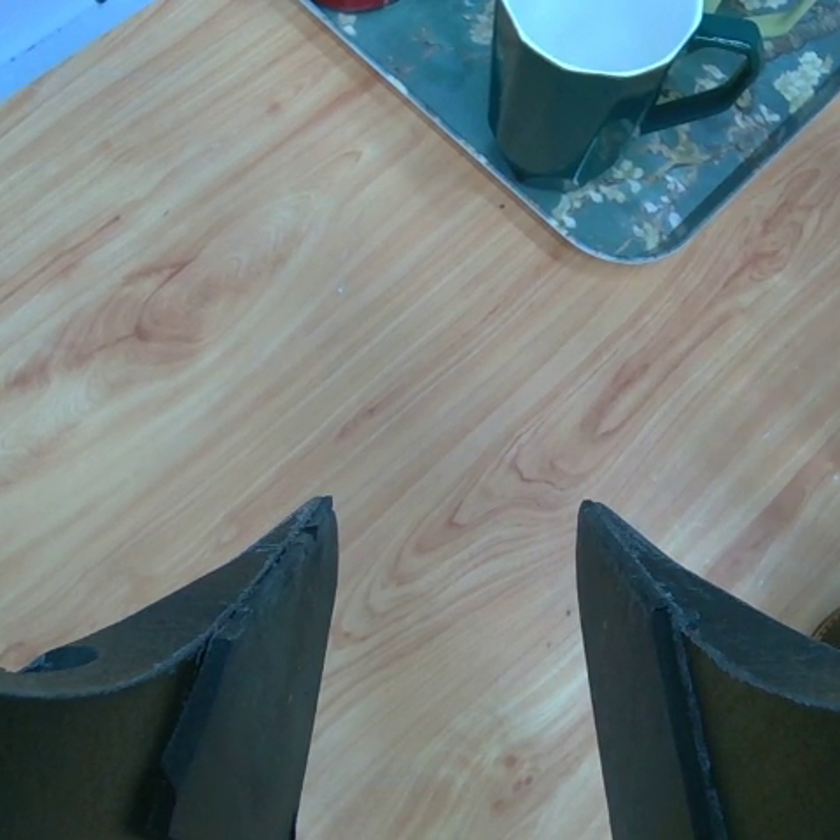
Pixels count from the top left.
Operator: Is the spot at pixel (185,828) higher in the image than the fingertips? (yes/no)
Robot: No.
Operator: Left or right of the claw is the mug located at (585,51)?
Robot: Right.
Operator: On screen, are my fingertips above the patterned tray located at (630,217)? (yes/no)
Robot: No.
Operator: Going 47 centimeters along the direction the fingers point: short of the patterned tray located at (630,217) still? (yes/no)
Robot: No.
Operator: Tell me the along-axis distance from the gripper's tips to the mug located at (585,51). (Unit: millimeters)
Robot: 220 millimeters.
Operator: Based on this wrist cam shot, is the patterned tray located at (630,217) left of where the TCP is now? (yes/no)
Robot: No.
